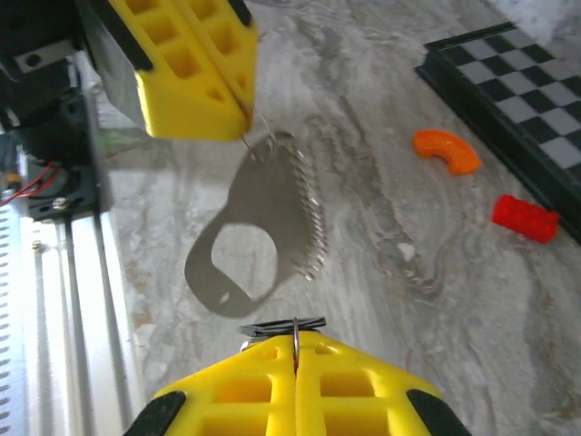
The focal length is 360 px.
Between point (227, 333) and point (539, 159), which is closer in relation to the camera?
point (227, 333)

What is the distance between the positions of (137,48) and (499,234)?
422 mm

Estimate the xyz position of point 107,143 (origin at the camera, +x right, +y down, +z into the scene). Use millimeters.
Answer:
(-230, -94, 440)

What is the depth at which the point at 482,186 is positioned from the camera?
0.443 metres

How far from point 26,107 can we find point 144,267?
7.20 inches

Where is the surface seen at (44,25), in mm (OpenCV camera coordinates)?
(-95, -74, 135)

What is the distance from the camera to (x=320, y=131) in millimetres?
472

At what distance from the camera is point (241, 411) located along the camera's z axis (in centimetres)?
5.9

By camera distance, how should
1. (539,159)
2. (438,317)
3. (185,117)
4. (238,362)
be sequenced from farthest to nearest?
(539,159) > (438,317) > (185,117) > (238,362)

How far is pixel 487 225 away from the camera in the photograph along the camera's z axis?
41.4 centimetres

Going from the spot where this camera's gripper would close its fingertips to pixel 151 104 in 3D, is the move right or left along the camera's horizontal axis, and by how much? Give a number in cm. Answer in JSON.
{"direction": "left", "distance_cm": 4.9}

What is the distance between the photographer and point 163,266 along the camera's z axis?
36.3 centimetres

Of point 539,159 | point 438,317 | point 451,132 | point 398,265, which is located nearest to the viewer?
point 438,317

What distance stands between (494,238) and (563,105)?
0.227 metres

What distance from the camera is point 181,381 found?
69 mm

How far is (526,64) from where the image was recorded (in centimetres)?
51.1

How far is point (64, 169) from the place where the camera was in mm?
401

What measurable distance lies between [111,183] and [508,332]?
1.504ft

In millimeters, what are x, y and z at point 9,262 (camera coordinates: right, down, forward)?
(-286, 45, 355)

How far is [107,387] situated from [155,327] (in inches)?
2.39

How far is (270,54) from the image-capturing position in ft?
1.802

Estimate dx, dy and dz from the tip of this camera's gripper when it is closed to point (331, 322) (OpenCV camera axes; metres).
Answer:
(0.038, 0.066, 0.253)

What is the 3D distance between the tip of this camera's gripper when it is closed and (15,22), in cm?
15.0

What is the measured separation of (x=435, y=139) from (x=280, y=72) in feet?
0.800

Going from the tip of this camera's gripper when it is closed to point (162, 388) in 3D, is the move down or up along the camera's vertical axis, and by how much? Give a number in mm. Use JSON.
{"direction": "down", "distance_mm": 113}

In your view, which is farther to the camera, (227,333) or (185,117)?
(227,333)
